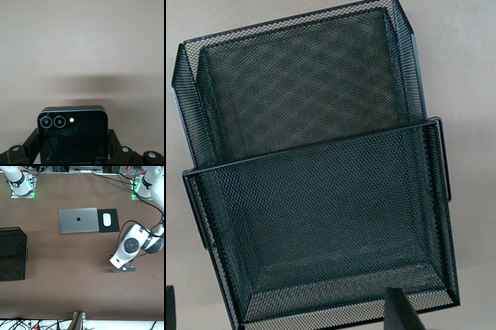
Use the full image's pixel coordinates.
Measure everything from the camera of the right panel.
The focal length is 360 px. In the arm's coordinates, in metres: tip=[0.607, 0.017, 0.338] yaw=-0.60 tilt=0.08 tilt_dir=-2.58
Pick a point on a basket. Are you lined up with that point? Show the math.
Basket: at (319, 174)
Spot straight below the gripper: (303, 164)
Gap right in the image ≈ 0.022 m
Gap up in the image ≈ -0.013 m
Image right, in the arm's axes = (cos(yaw), sin(yaw)) = (cos(-0.60), sin(-0.60)) = (0.825, -0.565)
Image up, in the arm's axes = (-sin(yaw), cos(yaw)) = (0.565, 0.825)
Move = gap right × image right + gap up × image up = 0.022 × (0.825, -0.565) + (-0.013) × (0.565, 0.825) = (0.011, -0.023) m
New position = tip + move = (0.607, 0.017) + (0.011, -0.023) = (0.618, -0.006) m
Length of the move = √(0.011² + (-0.023)²) = 0.025 m
Lined up (within 0.02 m)? 0.025 ≥ 0.02, so no
